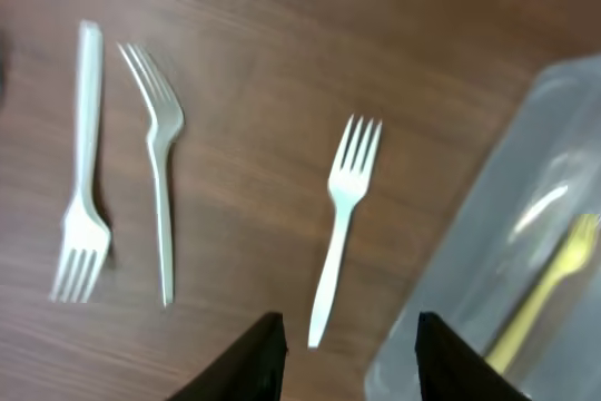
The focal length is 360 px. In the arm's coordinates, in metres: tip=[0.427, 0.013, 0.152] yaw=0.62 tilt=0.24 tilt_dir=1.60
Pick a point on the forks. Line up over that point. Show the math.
Forks: pixel (82, 217)
Spot straight below the gripper: (322, 191)
Gap right in the picture ≈ -0.154 m
Gap up in the picture ≈ -0.013 m
Picture right, in the arm's axes = (cos(yaw), sin(yaw)) = (cos(0.62), sin(0.62)) = (0.814, 0.581)
Picture up, in the arm's axes = (-sin(yaw), cos(yaw)) = (-0.581, 0.814)
Move = gap right · picture right + gap up · picture up = -0.154 · (0.814, 0.581) + (-0.013) · (-0.581, 0.814) = (-0.118, -0.100) m
New position = tip + move = (0.427, 0.013) + (-0.118, -0.100) = (0.309, -0.087) m
Distance to move = √((-0.118)² + (-0.100)²) = 0.155 m
Lined up to begin with (within 0.02 m)? 0.155 ≥ 0.02, so no
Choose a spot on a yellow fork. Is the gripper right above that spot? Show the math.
Yellow fork: pixel (542, 292)
Spot straight below the gripper: (322, 191)
Gap right in the picture ≈ 0.180 m
Gap up in the picture ≈ -0.089 m
Picture right, in the arm's axes = (cos(yaw), sin(yaw)) = (cos(0.62), sin(0.62)) = (0.814, 0.581)
Picture up, in the arm's axes = (-sin(yaw), cos(yaw)) = (-0.581, 0.814)
Move = gap right · picture right + gap up · picture up = 0.180 · (0.814, 0.581) + (-0.089) · (-0.581, 0.814) = (0.198, 0.032) m
New position = tip + move = (0.427, 0.013) + (0.198, 0.032) = (0.625, 0.045) m
Distance to move = √(0.198² + 0.032²) = 0.201 m
Lined up (within 0.02 m)? 0.201 ≥ 0.02, so no
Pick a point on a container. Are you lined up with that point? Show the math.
Container: pixel (577, 223)
Spot straight below the gripper: (322, 191)
Gap right in the picture ≈ 0.198 m
Gap up in the picture ≈ -0.029 m
Picture right, in the arm's axes = (cos(yaw), sin(yaw)) = (cos(0.62), sin(0.62)) = (0.814, 0.581)
Picture up, in the arm's axes = (-sin(yaw), cos(yaw)) = (-0.581, 0.814)
Move = gap right · picture right + gap up · picture up = 0.198 · (0.814, 0.581) + (-0.029) · (-0.581, 0.814) = (0.178, 0.091) m
New position = tip + move = (0.427, 0.013) + (0.178, 0.091) = (0.605, 0.104) m
Distance to move = √(0.178² + 0.091²) = 0.200 m
Lined up (within 0.02 m)? 0.200 ≥ 0.02, so no
